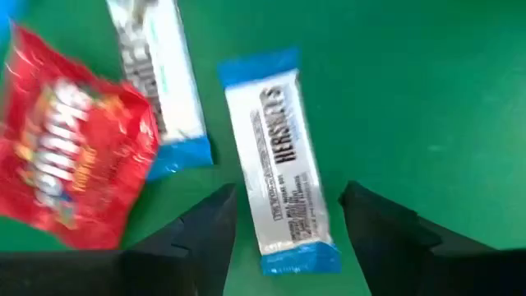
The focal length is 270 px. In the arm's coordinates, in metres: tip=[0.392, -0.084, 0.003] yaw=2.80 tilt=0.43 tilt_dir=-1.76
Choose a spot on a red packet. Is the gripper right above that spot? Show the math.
Red packet: at (70, 160)
Spot straight below the gripper: (292, 192)
Gap right in the image ≈ -0.089 m
Gap up in the image ≈ 0.013 m
Image right, in the arm's axes = (cos(yaw), sin(yaw)) = (cos(2.80), sin(2.80)) = (-0.942, 0.335)
Image up, in the arm's axes = (-sin(yaw), cos(yaw)) = (-0.335, -0.942)
Move = gap right * image right + gap up * image up = -0.089 * (-0.942, 0.335) + 0.013 * (-0.335, -0.942) = (0.079, -0.042) m
Target = tip + move = (0.392, -0.084) + (0.079, -0.042) = (0.471, -0.126) m
Length of the move = sqrt(0.079^2 + (-0.042)^2) = 0.089 m
Lined up (within 0.02 m)? 0.089 >= 0.02, so no
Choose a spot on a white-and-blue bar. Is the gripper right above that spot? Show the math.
White-and-blue bar: at (281, 182)
Spot straight below the gripper: (292, 192)
Gap right in the image ≈ -0.005 m
Gap up in the image ≈ 0.005 m
Image right, in the arm's axes = (cos(yaw), sin(yaw)) = (cos(2.80), sin(2.80)) = (-0.942, 0.335)
Image up, in the arm's axes = (-sin(yaw), cos(yaw)) = (-0.335, -0.942)
Move = gap right * image right + gap up * image up = -0.005 * (-0.942, 0.335) + 0.005 * (-0.335, -0.942) = (0.003, -0.006) m
Target = tip + move = (0.392, -0.084) + (0.003, -0.006) = (0.395, -0.090) m
Length of the move = sqrt(0.003^2 + (-0.006)^2) = 0.007 m
Lined up (within 0.02 m)? 0.007 < 0.02, so yes
